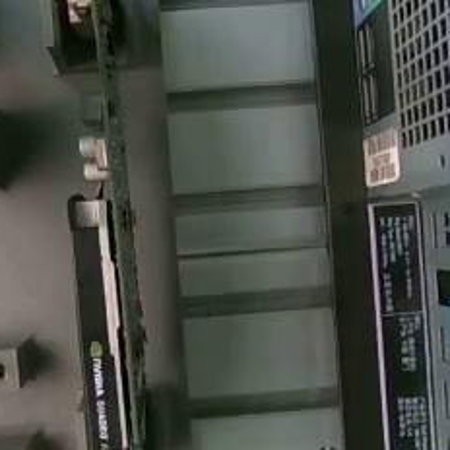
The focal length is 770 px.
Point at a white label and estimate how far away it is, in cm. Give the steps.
Position in the image: (381, 150)
Endpoints: (380, 133), (383, 183)
Size in pixels = sqrt((383 - 380)**2 + (183 - 133)**2) = 50 px
Actual size ~ 1.7 cm
Depth = focal length * actual size / size in pixels = 770 * 1.7 / 50 = 26.2 cm
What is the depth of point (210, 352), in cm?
29.9
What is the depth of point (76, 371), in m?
0.291
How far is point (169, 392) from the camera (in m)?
0.293
